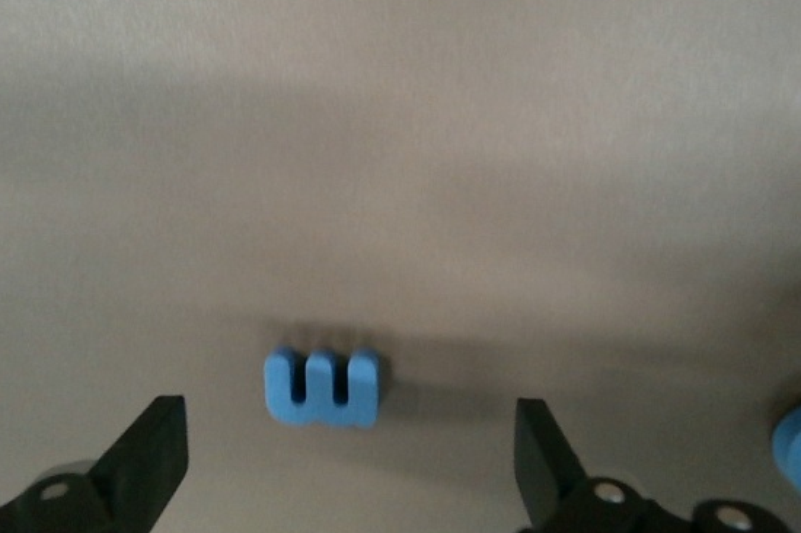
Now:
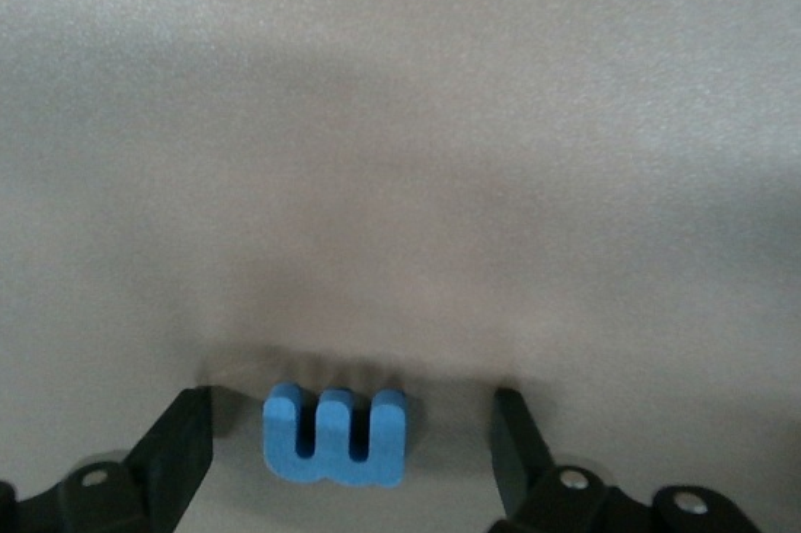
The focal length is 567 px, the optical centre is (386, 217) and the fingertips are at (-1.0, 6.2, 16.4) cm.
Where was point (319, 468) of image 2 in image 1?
[311, 413]
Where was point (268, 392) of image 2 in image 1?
[269, 354]
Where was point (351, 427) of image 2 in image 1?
[336, 379]
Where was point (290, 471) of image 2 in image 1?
[287, 415]
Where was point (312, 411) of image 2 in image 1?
[303, 369]
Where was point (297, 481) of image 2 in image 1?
[293, 423]
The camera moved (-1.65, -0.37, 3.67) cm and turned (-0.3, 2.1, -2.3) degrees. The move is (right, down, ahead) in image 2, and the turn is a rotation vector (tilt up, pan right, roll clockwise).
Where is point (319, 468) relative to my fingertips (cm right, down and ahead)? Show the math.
Same point in image 1: (311, 413)
Lens distortion: small
Without the rotation = (311, 413) rotated by (0.3, -2.1, 2.3) degrees = (282, 407)
Disparity in y = 407 − 468 = -61 px
Pixels from centre = 407 − 217 = 190 px
Depth = (focal length × move down − pixels from centre × move ahead) ÷ disparity = (567 × (-0.37) − 190 × 3.67) ÷ (-61) = (-209.79 − 697.3) ÷ (-61) = -907.09 ÷ (-61) = 14.9 cm
Right of the camera = (x − centre x) × depth ÷ focal length = (319 − 386) × 14.9 ÷ 567 = -1.8 cm
Down from the camera = (y − centre y) × depth ÷ focal length = (468 − 217) × 14.9 ÷ 567 = 6.6 cm
From the fingertips = (right, down, depth) − fingertips = (-1.8, 6.6, 14.9) − (-1.0, 6.2, 16.4) = (-0.8, 0.4, -1.5) cm
Between the fingers? yes
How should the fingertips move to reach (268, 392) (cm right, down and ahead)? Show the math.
Same point in image 1: (269, 354)
Lens distortion: small
Without the rotation = (269, 354) rotated by (0.3, -2.1, 2.3) degrees = (242, 347)
Disparity in y = 347 − 392 = -45 px
Pixels from centre = 347 − 217 = 130 px
Depth = (focal length × move down − pixels from centre × move ahead) ÷ disparity = (567 × (-0.37) − 130 × 3.67) ÷ (-45) = (-209.79 − 477.1) ÷ (-45) = -686.89 ÷ (-45) = 15.3 cm
Right of the camera = (x − centre x) × depth ÷ focal length = (268 − 386) × 15.3 ÷ 567 = -3.2 cm
Down from the camera = (y − centre y) × depth ÷ focal length = (392 − 217) × 15.3 ÷ 567 = 4.7 cm
From the fingertips = (right, down, depth) − fingertips = (-3.2, 4.7, 15.3) − (-1.0, 6.2, 16.4) = (-2.2, -1.5, -1.1) cm
Between the fingers? maybe
